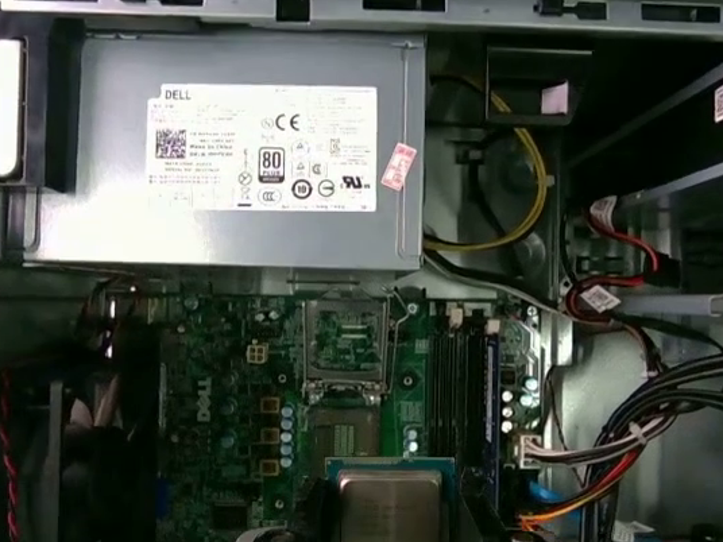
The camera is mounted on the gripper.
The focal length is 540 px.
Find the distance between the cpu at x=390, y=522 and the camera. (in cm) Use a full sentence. The scene depth at the cpu at x=390, y=522 is 14.8 centimeters.
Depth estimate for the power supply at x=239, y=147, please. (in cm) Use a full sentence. In camera coordinates, the power supply at x=239, y=147 has a depth of 18.1 centimeters.
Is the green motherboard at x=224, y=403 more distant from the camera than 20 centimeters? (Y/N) Y.
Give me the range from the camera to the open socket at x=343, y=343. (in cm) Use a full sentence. In camera coordinates, the open socket at x=343, y=343 has a depth of 31.8 centimeters.
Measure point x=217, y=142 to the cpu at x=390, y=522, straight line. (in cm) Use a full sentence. The Euclidean distance from point x=217, y=142 to the cpu at x=390, y=522 measures 13.2 centimeters.
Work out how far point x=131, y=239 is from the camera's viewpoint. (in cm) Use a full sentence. The picture puts point x=131, y=239 at a depth of 17.9 centimeters.
